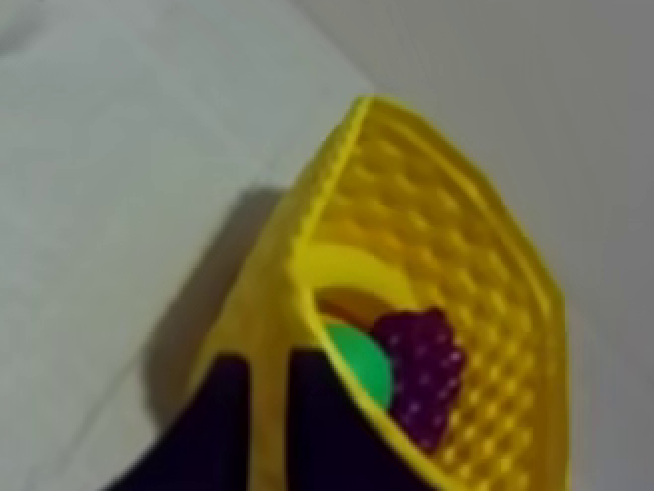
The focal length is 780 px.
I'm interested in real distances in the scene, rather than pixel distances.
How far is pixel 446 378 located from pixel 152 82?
0.779 feet

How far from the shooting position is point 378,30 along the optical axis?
2.049 ft

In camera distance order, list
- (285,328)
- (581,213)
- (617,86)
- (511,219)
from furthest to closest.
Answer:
1. (581,213)
2. (617,86)
3. (511,219)
4. (285,328)

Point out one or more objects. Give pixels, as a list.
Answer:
- pear [360,360]

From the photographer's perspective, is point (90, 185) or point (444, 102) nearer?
point (90, 185)

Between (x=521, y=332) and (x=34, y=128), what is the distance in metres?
0.288

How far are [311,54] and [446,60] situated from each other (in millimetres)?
115

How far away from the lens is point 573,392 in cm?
61.3

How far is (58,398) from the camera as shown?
11.43 inches

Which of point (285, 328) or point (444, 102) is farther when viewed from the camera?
point (444, 102)

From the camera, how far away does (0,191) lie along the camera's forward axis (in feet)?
1.054

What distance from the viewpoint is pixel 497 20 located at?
0.602 meters

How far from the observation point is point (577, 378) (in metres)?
0.628

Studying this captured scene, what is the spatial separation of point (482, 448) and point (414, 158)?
0.530 feet

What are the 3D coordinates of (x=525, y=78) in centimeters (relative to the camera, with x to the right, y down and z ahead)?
(16.6, -13.8, 62.0)

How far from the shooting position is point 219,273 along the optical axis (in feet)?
1.303

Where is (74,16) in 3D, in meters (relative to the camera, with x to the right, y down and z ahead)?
(-0.146, -0.132, 0.418)

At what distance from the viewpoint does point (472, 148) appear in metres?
0.658
